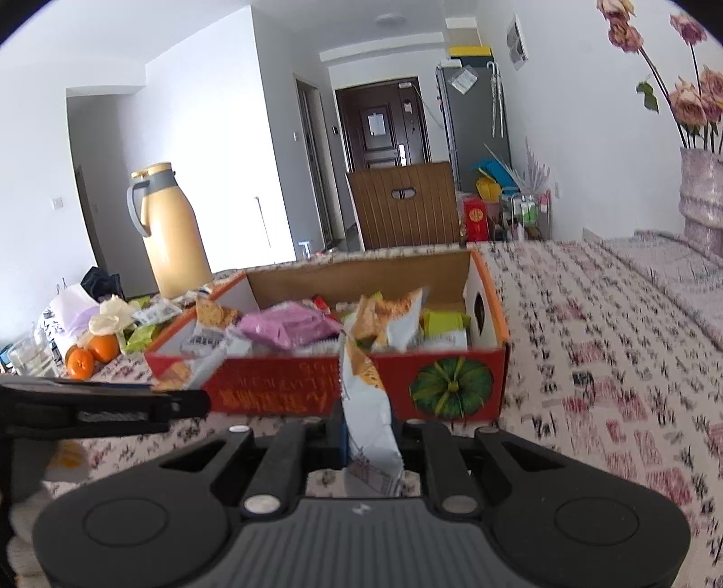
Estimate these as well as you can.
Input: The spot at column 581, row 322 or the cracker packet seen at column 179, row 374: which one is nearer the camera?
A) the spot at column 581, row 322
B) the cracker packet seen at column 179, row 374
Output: B
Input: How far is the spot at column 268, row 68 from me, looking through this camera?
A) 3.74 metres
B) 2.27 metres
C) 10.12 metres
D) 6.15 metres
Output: B
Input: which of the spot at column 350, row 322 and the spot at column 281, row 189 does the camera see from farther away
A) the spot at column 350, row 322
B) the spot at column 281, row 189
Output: B
